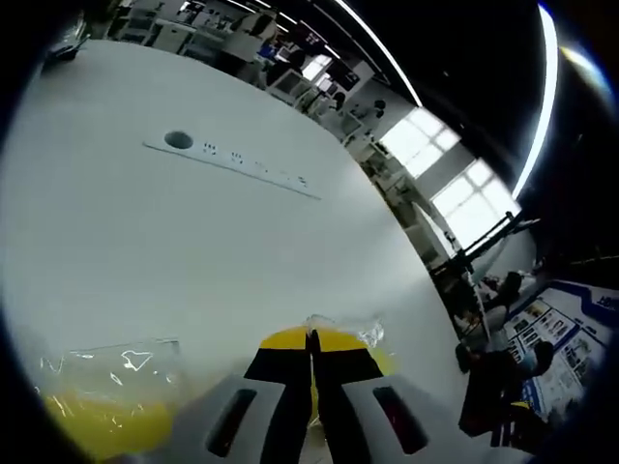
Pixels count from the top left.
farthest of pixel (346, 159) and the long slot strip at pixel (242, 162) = Pixel (346, 159)
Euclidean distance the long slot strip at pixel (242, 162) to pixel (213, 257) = 165 millimetres
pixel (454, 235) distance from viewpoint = 3792 millimetres
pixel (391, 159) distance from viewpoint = 4465 millimetres
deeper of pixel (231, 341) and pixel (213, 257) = Pixel (213, 257)
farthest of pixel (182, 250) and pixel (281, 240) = Pixel (281, 240)
